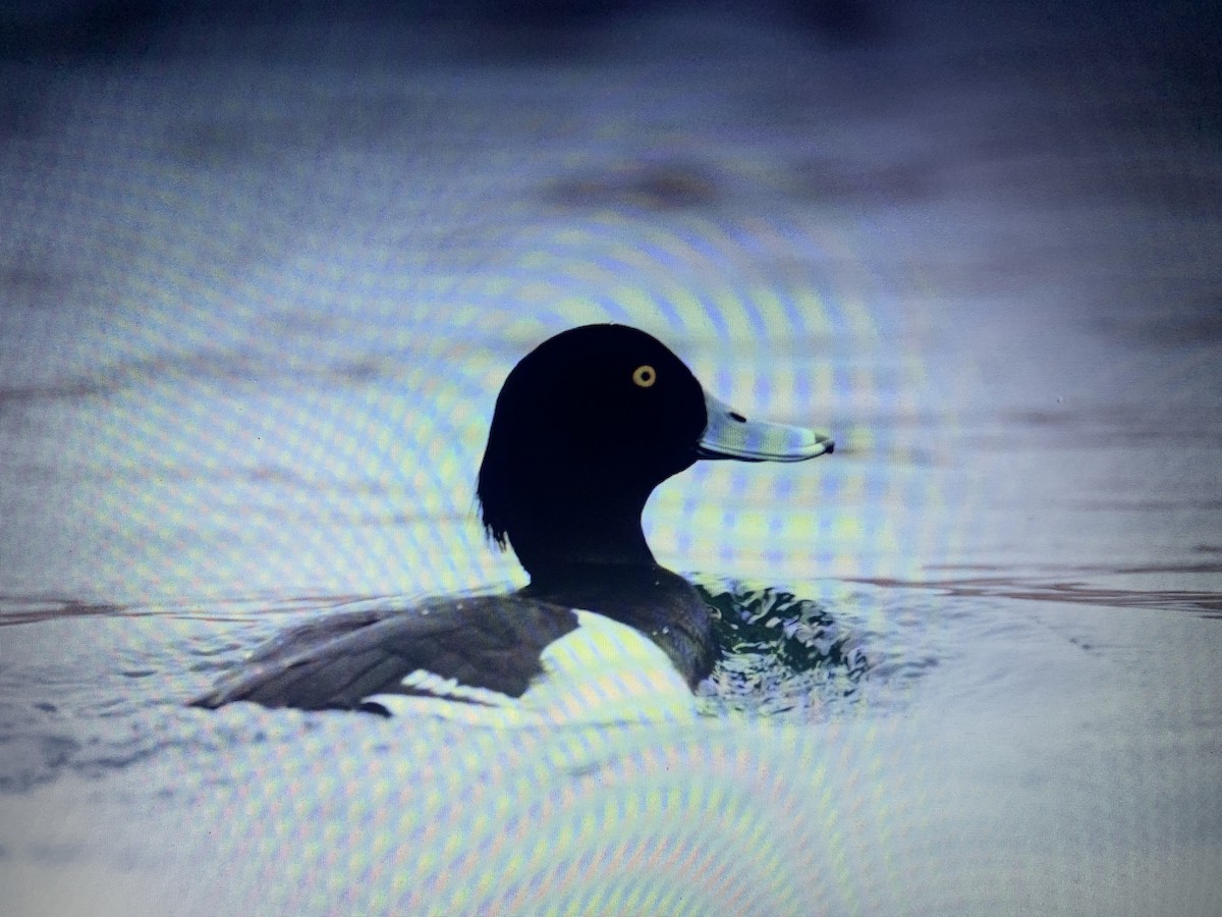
Depth reading at the duck at pixel (567, 558) (cm)? Reply in plain English.
Looks like 63.8 cm.
Estimate the camera's range to the spot at pixel (35, 637). (in cm) Reply in plain English.
Roughly 58.1 cm from the viewpoint.
how far apart the duck at pixel (567, 558) and the spot at pixel (576, 441)
(in cm) Reply in plain English.
Best guess: 4.0 cm.
What's the camera depth reading for the spot at pixel (745, 603) (cm)? Reply in plain English.
Estimated at 62.0 cm.
If I'm looking through this camera, how far away is the spot at pixel (775, 526) (cm)? Reply in plain English.
That's 61.3 cm.
What's the depth to the spot at pixel (576, 441) (cm)? Reply in plain English.
The depth is 63.7 cm.
